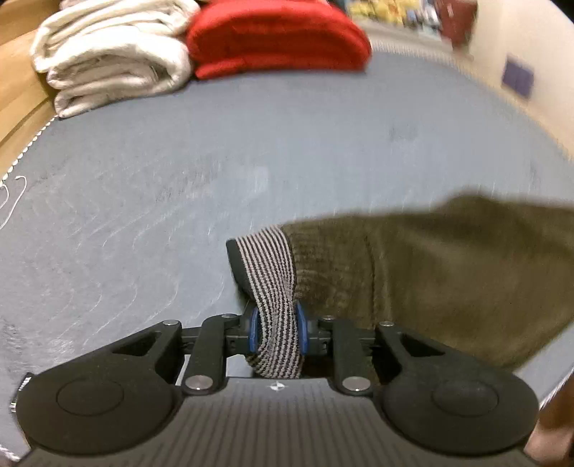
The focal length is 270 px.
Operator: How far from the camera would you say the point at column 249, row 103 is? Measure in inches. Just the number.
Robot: 22.3
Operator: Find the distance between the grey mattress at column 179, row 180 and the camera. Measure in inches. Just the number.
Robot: 15.5
